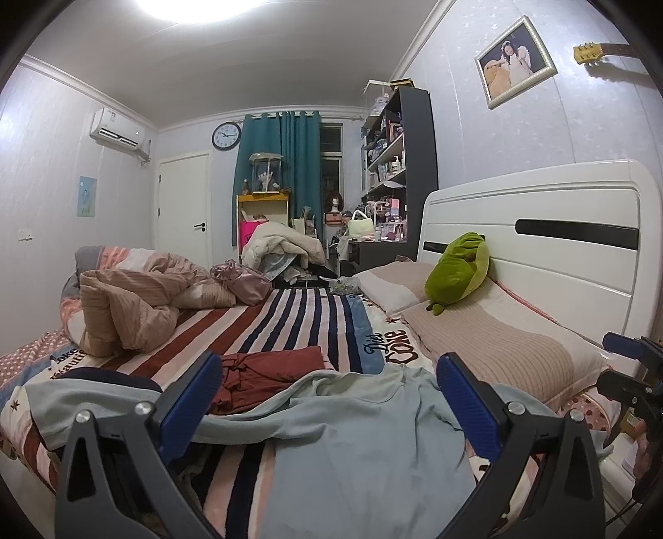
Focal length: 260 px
Operator: Is the spot at pixel (339, 423) less than 0.25 m out from the lens?
Robot: no
Operator: Work out which of the spot at pixel (190, 464) and the spot at pixel (366, 76) is closer to the camera.
Robot: the spot at pixel (190, 464)
Operator: How far is the spot at pixel (349, 457) from where the picture was taken?
Robot: 0.335 m, roughly.
